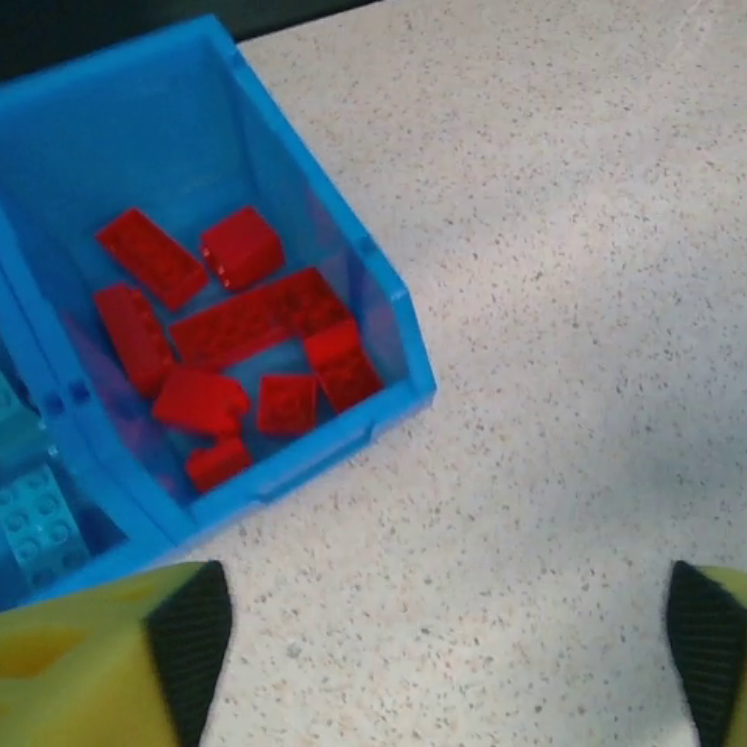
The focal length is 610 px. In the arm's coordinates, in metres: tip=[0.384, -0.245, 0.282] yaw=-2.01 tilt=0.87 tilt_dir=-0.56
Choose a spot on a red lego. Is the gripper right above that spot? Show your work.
Red lego: at (134, 240)
Spot straight below the gripper: (385, 613)
Offset right in the image ~ -0.167 m
Offset up in the image ~ 0.216 m
Image right, in the arm's axes = (cos(yaw), sin(yaw)) = (cos(-2.01), sin(-2.01)) = (-0.425, -0.905)
Image up, in the arm's axes = (-sin(yaw), cos(yaw)) = (0.905, -0.425)
Move = offset right * image right + offset up * image up = -0.167 * (-0.425, -0.905) + 0.216 * (0.905, -0.425) = (0.266, 0.059) m
Goal = tip + move = (0.384, -0.245) + (0.266, 0.059) = (0.650, -0.186) m
Distance to move = sqrt(0.266**2 + 0.059**2) = 0.272 m
Lined up (within 0.02 m)? 0.272 >= 0.02, so no
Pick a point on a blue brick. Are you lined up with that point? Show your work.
Blue brick: at (41, 529)
Spot straight below the gripper: (385, 613)
Offset right in the image ~ -0.183 m
Offset up in the image ~ 0.039 m
Image right, in the arm's axes = (cos(yaw), sin(yaw)) = (cos(-2.01), sin(-2.01)) = (-0.425, -0.905)
Image up, in the arm's axes = (-sin(yaw), cos(yaw)) = (0.905, -0.425)
Move = offset right * image right + offset up * image up = -0.183 * (-0.425, -0.905) + 0.039 * (0.905, -0.425) = (0.113, 0.149) m
Goal = tip + move = (0.384, -0.245) + (0.113, 0.149) = (0.497, -0.096) m
Distance to move = sqrt(0.113**2 + 0.149**2) = 0.187 m
Lined up (within 0.02 m)? 0.187 >= 0.02, so no
